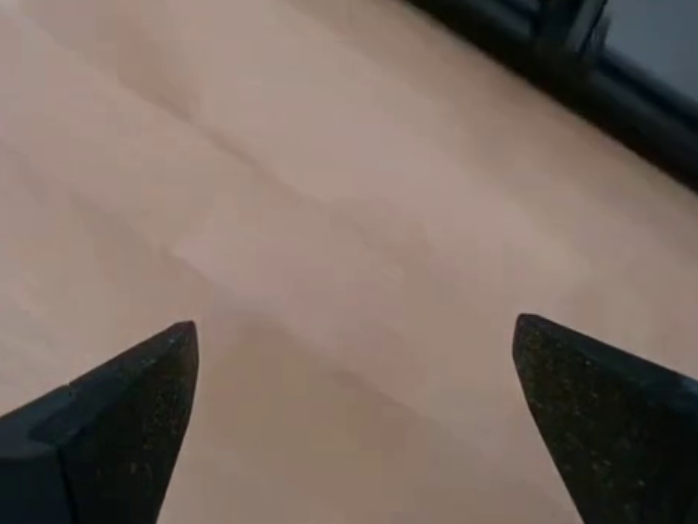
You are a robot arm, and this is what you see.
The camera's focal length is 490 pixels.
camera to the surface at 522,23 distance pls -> Looks like 20.8 cm.
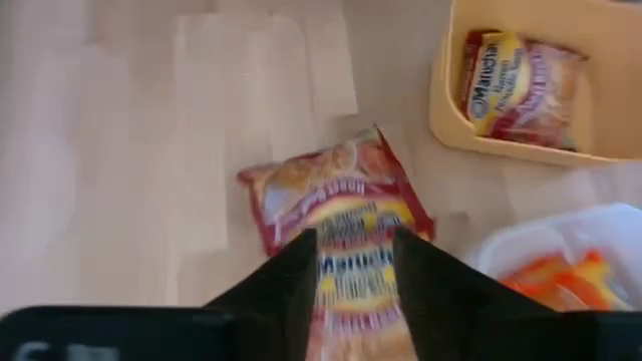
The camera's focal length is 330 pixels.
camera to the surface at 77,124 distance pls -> Looks like 33.2 cm.
